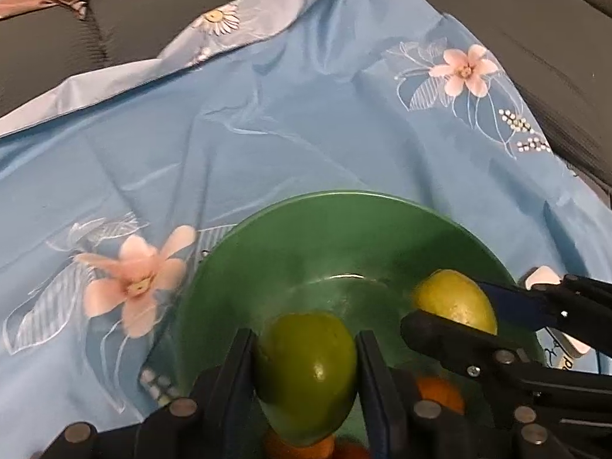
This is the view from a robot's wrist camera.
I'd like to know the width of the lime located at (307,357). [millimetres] Approximately 29mm.
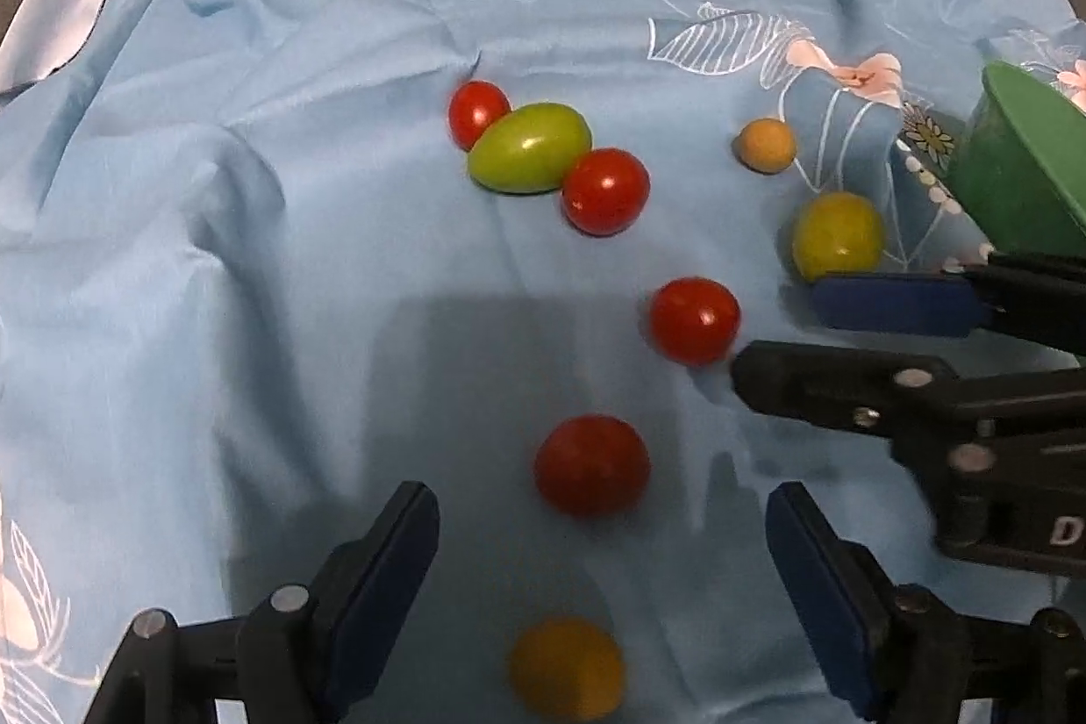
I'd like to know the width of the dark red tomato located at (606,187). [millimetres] Approximately 32mm.
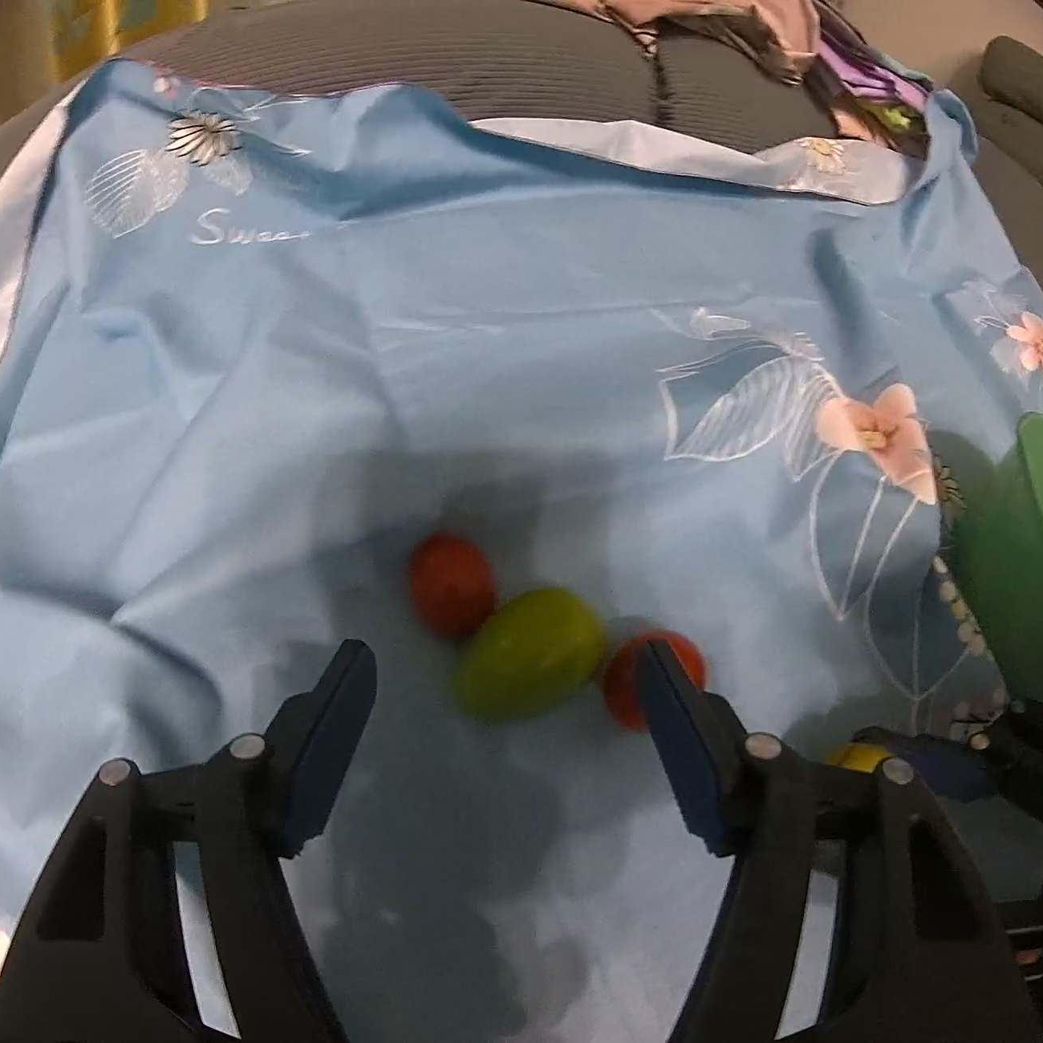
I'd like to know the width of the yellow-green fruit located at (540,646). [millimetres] Approximately 29mm.
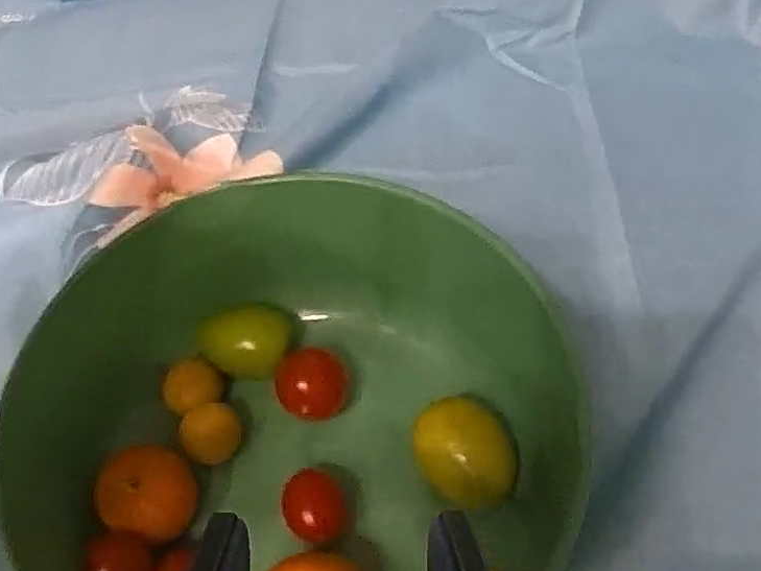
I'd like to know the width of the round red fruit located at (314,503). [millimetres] Approximately 26mm.
